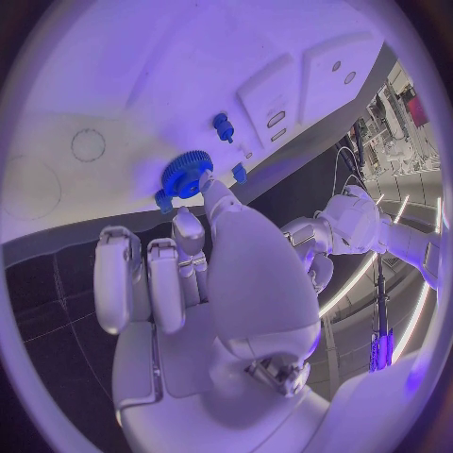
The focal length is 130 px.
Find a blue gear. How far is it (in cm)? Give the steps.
Position in the image: (181, 176)
Endpoints: (172, 196), (200, 151)
Size in the image = sqrt((200 - 172)**2 + (196 - 151)**2) = 53 px
Actual size ~ 5.1 cm
Distance from the camera = focal length * actual size / size in the image = 130 * 5.1 / 53 = 12.5 cm
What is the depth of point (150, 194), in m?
0.14
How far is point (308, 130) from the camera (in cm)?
18.9
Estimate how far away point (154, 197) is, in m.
0.15
